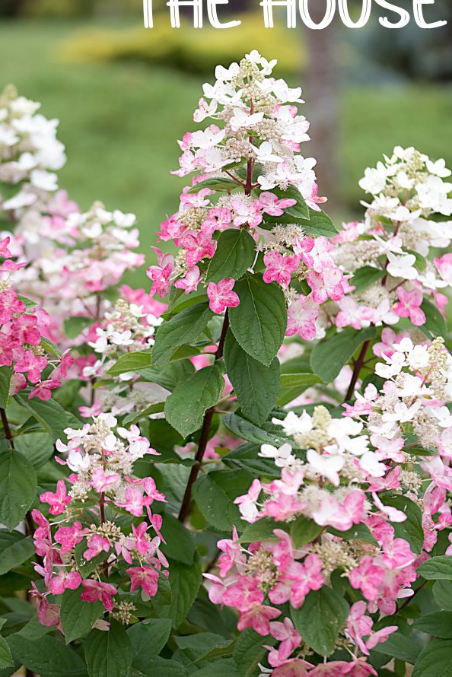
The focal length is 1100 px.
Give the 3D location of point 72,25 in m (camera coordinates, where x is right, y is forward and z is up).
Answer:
(-2.34, 16.96, 4.79)

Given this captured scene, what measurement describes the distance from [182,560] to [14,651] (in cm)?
24

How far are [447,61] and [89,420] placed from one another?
31.0 ft

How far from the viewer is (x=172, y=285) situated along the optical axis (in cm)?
150

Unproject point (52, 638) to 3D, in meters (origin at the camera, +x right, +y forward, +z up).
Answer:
(-0.23, 1.49, -0.40)

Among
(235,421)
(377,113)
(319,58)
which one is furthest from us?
(377,113)

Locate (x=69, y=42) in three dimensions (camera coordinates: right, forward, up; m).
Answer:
(-1.75, 12.41, 3.32)

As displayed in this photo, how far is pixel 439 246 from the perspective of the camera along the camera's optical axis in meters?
1.51

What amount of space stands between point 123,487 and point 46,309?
27.5 inches

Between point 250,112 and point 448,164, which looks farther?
point 448,164

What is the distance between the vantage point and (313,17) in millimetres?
6414

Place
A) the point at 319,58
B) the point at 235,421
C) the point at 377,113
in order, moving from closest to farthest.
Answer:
1. the point at 235,421
2. the point at 319,58
3. the point at 377,113

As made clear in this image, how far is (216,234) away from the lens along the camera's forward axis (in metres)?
1.34

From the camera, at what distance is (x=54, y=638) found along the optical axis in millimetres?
1505

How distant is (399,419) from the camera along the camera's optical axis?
4.23 feet

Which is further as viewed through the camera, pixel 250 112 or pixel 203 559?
pixel 203 559

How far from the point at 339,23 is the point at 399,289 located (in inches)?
319

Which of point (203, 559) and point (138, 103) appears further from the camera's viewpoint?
point (138, 103)

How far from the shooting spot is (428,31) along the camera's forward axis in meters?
10.3

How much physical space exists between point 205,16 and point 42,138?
17.1m

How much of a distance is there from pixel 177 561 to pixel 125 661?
0.60 ft

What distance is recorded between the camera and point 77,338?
1850mm

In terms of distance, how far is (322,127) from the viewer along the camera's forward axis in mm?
6299
